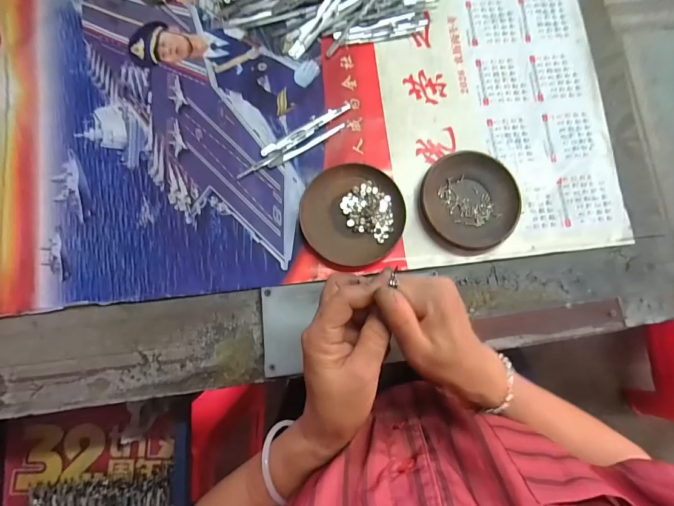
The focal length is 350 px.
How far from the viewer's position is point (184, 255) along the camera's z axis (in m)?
0.384

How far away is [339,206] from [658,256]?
1.267 feet

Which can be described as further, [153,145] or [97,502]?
[97,502]

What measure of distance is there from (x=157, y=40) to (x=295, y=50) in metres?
0.167

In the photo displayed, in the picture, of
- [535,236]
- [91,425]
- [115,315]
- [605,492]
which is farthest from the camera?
[91,425]

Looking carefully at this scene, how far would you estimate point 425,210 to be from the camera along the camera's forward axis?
391 mm

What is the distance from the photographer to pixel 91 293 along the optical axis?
373 millimetres

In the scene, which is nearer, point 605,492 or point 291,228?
point 605,492

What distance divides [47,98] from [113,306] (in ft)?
0.844

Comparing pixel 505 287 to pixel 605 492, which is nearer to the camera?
pixel 605 492

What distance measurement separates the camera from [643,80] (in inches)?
17.84

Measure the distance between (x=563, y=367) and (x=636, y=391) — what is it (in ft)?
0.566

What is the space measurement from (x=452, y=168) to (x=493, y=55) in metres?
0.172

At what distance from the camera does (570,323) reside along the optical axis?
391 millimetres

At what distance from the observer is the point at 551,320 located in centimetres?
39.2

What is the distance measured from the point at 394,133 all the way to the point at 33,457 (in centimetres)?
67.7

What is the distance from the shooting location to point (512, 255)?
397mm

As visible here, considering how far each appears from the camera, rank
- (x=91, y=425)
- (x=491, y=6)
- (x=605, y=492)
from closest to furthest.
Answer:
1. (x=605, y=492)
2. (x=491, y=6)
3. (x=91, y=425)

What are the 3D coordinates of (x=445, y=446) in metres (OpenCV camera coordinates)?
(0.079, 0.142, 0.253)

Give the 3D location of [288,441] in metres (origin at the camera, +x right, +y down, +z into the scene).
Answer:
(-0.038, 0.149, 0.273)

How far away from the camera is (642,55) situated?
461mm

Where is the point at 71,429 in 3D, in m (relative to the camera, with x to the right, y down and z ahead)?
(-0.388, 0.258, 0.504)

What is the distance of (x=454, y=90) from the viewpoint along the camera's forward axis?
43.3 cm
